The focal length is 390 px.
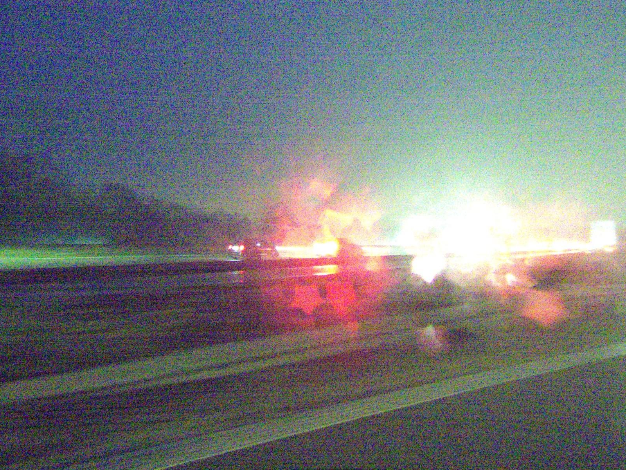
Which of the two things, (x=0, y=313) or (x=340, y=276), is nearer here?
(x=0, y=313)

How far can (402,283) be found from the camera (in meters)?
13.3

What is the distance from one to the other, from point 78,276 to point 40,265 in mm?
722

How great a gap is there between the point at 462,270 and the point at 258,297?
12.1m

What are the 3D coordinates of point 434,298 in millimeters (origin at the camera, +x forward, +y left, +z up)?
(9992, -3212, -1609)

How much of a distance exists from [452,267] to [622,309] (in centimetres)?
1229

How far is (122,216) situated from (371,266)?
159 ft

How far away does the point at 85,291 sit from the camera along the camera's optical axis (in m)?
9.68

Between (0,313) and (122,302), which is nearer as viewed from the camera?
(0,313)

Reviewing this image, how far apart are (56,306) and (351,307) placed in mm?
5933

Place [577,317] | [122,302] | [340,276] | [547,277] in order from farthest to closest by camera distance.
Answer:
[547,277] → [340,276] → [122,302] → [577,317]

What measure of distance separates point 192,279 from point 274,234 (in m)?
3.03

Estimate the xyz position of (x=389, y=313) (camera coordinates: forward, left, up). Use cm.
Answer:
(785, -159, -156)

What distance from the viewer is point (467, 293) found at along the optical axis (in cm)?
1081

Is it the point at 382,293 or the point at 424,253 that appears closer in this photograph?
the point at 382,293

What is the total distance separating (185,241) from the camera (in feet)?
105

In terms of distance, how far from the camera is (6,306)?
7890 mm

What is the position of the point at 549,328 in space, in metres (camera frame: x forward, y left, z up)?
(5.90, -3.78, -1.44)

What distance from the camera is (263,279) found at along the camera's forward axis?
44.1ft

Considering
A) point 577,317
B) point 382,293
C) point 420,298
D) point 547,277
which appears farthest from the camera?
point 547,277

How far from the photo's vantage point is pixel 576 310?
26.0 feet

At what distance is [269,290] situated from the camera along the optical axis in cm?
1088

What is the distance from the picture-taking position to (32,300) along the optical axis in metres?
8.60
